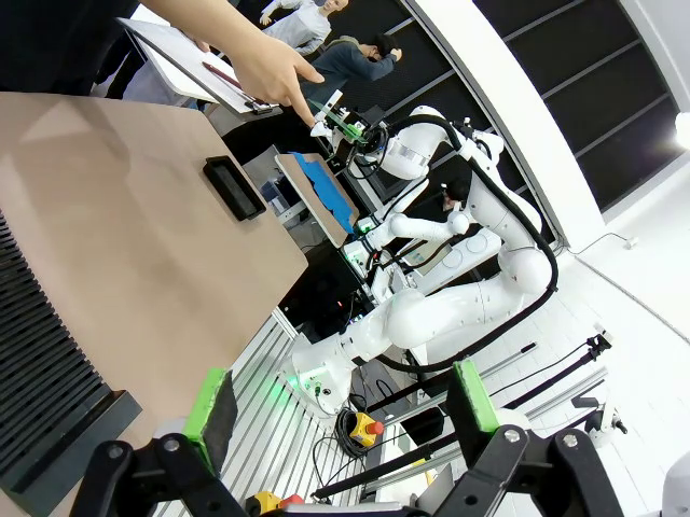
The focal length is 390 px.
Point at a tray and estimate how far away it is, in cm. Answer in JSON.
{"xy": [231, 186], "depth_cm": 97.8}
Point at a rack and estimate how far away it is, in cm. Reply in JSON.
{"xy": [43, 366], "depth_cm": 30.0}
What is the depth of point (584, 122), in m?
4.09
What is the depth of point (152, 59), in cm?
105.1
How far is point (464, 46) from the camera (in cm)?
398.1
